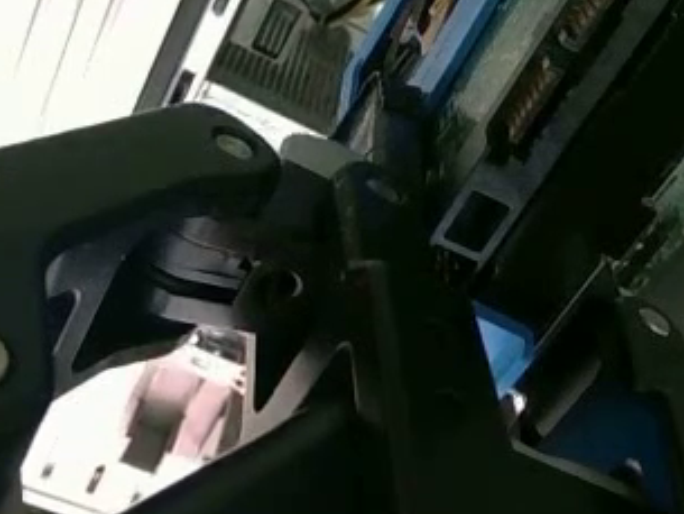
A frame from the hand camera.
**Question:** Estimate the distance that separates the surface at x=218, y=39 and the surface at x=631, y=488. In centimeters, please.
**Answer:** Just about 32.1cm.

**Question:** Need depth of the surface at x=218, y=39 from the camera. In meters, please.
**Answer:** Depth: 0.380m.

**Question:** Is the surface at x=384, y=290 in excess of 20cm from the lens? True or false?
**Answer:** false

